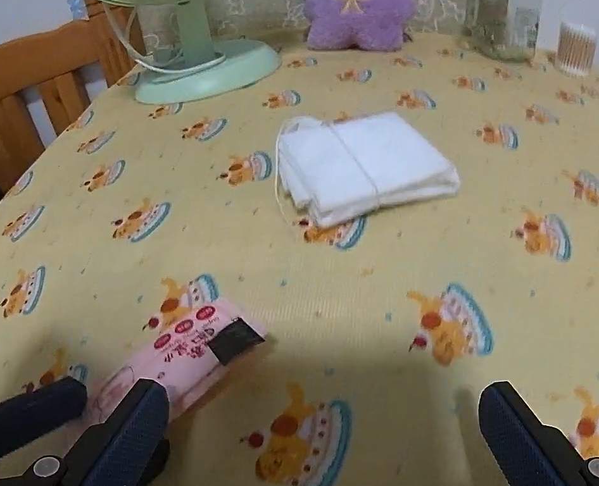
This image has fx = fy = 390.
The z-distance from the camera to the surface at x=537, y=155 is 9.6 inches.
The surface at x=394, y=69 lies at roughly 15.0 inches from the camera.
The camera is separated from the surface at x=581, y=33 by 14.1 inches.
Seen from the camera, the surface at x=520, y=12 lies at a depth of 14.5 inches.
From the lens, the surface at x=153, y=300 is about 7.1 inches away.
